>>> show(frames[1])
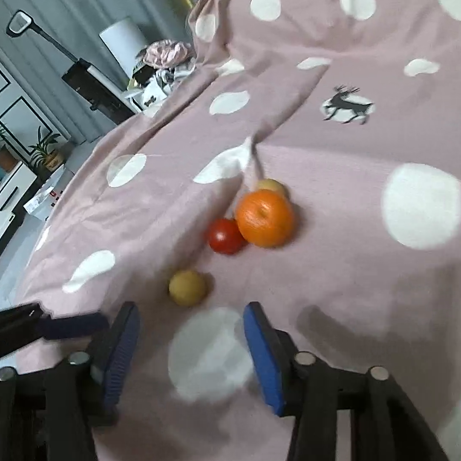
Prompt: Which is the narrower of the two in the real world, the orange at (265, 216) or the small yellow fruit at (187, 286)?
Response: small yellow fruit

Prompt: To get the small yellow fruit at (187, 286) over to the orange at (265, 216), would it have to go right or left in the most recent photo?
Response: right

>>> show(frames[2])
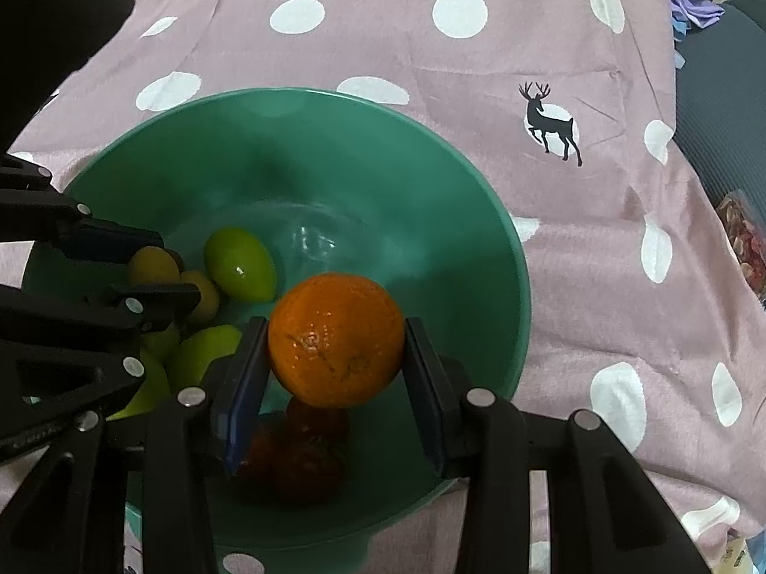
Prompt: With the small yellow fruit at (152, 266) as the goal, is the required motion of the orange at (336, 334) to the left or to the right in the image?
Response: left

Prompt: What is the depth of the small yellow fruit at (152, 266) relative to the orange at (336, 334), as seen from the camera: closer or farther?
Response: farther

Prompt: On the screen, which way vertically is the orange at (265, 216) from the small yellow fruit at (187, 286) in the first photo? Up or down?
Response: up

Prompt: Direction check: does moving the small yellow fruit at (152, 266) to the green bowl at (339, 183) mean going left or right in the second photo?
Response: right

